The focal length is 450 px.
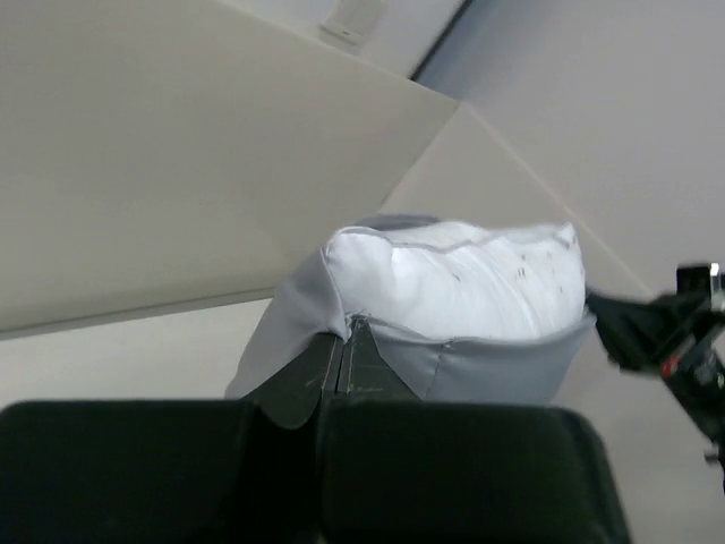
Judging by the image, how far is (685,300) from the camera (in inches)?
17.28

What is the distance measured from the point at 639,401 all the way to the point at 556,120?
19.57 inches

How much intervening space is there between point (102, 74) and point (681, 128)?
768 millimetres

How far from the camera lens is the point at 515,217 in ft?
2.75

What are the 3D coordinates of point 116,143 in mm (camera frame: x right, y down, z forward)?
(-292, -157, 522)

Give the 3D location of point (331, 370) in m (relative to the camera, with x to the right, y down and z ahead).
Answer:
(-0.007, 0.020, 0.096)

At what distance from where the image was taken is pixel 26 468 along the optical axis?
3.1 centimetres

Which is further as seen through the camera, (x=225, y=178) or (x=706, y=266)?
(x=225, y=178)

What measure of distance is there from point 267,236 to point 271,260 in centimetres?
9.2

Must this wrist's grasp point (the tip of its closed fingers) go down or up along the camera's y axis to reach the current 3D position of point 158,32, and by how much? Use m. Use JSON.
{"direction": "up", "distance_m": 0.268}

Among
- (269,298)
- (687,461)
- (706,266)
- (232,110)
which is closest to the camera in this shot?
(706,266)

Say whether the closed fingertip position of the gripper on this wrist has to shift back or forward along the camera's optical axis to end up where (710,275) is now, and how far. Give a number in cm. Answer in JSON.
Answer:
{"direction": "forward", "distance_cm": 31.3}

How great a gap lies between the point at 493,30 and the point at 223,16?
21.73 inches

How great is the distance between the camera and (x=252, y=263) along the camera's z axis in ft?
3.01

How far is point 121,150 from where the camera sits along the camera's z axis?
0.53 metres

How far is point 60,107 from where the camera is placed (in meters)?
0.45

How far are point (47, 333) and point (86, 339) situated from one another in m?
0.05

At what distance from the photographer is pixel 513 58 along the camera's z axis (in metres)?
0.81

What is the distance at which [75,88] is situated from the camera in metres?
0.45

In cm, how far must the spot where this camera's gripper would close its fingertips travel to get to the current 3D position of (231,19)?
47.7

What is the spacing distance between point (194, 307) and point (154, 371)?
169mm

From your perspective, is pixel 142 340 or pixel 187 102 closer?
pixel 187 102

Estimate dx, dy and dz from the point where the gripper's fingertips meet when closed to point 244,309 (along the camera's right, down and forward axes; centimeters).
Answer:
(-24.7, 5.5, 79.9)

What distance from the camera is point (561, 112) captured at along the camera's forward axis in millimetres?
763

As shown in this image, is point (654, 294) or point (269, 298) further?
point (269, 298)

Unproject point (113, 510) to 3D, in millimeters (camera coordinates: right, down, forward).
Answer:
(-17, 16, 29)

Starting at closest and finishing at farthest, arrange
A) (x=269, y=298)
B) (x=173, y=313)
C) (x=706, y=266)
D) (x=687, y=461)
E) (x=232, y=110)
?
(x=706, y=266) < (x=232, y=110) < (x=687, y=461) < (x=173, y=313) < (x=269, y=298)
